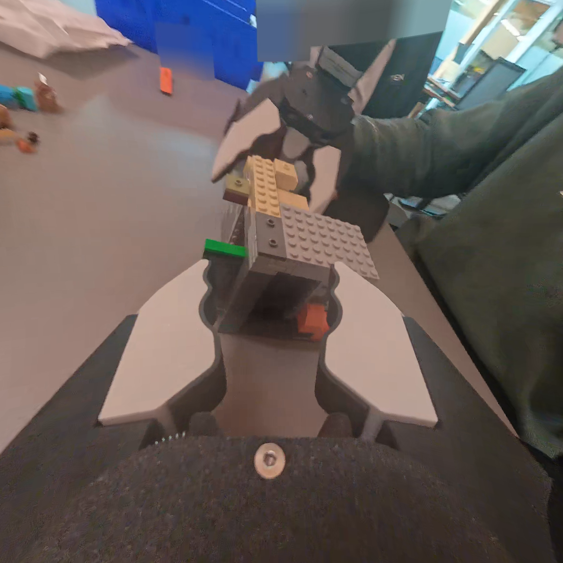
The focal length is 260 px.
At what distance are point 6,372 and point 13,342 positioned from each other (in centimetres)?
1.7

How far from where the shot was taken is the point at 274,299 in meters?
0.201

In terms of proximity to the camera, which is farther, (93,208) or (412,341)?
(93,208)

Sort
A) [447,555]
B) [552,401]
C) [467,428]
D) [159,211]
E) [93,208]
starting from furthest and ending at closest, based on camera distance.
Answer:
[552,401] → [159,211] → [93,208] → [467,428] → [447,555]

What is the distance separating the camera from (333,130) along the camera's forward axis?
0.251 metres

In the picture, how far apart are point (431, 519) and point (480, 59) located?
20.522 feet

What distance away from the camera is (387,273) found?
35.8 centimetres

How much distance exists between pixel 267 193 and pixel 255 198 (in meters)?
0.014

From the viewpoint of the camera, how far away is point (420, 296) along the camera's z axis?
36.0cm

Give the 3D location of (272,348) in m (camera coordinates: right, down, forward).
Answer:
(-0.007, 0.055, 0.215)

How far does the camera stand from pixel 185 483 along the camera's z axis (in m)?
0.045

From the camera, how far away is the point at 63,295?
0.170 m

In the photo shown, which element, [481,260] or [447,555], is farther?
[481,260]

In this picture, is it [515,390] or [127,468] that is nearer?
[127,468]

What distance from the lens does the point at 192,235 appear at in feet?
0.820

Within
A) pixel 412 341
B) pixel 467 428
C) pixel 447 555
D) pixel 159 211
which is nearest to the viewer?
pixel 447 555

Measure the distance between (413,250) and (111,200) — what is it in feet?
1.336

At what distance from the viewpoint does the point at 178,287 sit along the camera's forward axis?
10.2 centimetres

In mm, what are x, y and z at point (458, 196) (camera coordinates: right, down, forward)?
(312, -152, 466)

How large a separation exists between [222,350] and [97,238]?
13.5 cm

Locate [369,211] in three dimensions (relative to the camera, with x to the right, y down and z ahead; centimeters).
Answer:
(13.5, -10.8, 40.2)

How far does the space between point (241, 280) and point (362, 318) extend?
0.274 feet

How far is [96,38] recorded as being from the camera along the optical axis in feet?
1.183
